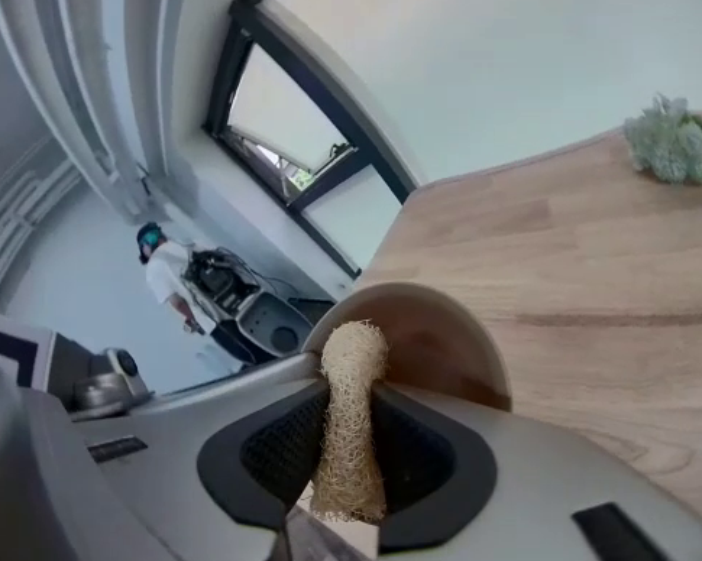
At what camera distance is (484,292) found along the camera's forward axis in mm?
265

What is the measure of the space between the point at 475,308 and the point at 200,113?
1706 millimetres

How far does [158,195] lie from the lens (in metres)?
1.439

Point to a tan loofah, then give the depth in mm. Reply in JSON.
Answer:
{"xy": [351, 352], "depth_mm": 107}

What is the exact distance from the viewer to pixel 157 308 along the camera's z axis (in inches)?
65.37

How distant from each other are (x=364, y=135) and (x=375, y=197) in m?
0.372

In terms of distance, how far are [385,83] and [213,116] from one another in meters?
1.114

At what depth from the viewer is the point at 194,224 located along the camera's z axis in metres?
1.691

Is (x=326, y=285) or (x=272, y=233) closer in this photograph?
(x=272, y=233)

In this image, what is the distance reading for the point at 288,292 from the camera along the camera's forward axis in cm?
229.7

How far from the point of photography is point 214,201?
1.388 m

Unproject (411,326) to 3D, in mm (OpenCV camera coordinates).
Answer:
(31, 24, 110)

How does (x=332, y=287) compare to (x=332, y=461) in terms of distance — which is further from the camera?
(x=332, y=287)

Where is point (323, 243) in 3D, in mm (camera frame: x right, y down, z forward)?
(-216, -288, 1677)

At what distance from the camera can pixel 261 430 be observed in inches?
2.37

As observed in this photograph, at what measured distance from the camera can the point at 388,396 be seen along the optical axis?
3.57 inches

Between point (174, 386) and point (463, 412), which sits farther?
point (174, 386)

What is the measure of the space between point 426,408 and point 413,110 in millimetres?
957
